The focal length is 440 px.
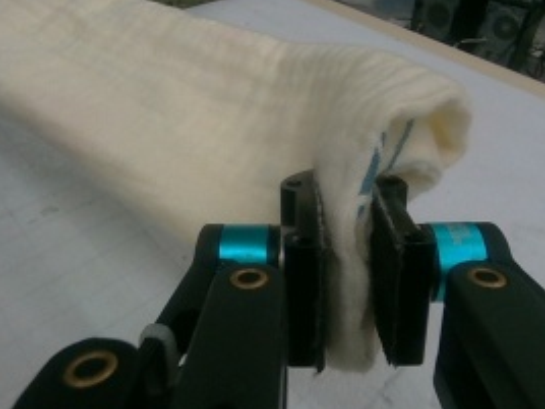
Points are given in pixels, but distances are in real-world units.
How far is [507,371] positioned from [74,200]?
24.1 cm

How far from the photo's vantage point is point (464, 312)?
0.208 ft

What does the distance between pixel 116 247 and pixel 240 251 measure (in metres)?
0.160

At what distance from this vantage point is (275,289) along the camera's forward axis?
2.59 inches

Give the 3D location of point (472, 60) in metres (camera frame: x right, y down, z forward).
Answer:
(0.196, -0.141, 0.419)

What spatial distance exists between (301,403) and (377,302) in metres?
0.101

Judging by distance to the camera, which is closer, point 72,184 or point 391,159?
point 391,159

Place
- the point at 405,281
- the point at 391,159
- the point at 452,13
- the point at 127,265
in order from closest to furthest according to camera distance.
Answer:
the point at 405,281
the point at 391,159
the point at 127,265
the point at 452,13

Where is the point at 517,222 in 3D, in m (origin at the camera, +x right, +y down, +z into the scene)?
(0.137, 0.010, 0.240)

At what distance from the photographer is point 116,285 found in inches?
8.18

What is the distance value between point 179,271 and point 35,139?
15.1cm

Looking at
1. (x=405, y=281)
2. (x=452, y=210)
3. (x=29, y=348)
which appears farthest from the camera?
(x=452, y=210)

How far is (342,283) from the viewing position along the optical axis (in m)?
0.089

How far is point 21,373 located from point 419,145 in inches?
6.79

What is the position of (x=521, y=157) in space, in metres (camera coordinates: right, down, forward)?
(0.166, -0.031, 0.284)

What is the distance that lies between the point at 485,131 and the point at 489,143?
1.5 cm

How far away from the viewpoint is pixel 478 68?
15.25 inches

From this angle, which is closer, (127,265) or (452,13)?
(127,265)

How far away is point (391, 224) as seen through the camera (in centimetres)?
8.2

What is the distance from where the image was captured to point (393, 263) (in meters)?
0.078

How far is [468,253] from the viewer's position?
7.7cm

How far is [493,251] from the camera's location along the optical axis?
0.077m

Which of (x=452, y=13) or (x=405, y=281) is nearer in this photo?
(x=405, y=281)
